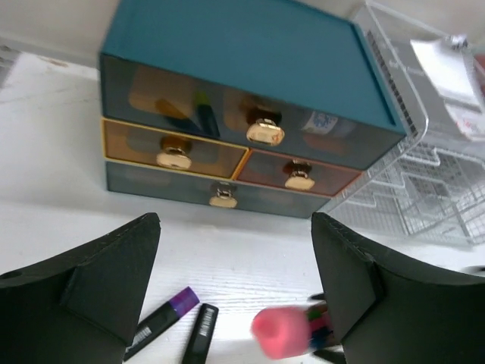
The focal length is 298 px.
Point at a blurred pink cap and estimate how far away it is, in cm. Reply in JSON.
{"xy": [282, 338], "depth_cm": 24.2}
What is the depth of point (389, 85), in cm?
42.8
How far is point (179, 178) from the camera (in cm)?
39.8
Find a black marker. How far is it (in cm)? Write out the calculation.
Pixel: (199, 334)
Endpoints: (191, 332), (212, 338)
Apparent size = sqrt((212 - 191)^2 + (338 - 332)^2) = 22 px
Physical size ≈ 2.6 cm
Depth = focal length * physical size / apparent size = 298 * 2.6 / 22 = 35.2 cm
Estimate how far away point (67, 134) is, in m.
0.45
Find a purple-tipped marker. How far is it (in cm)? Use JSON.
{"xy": [163, 319], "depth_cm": 35.0}
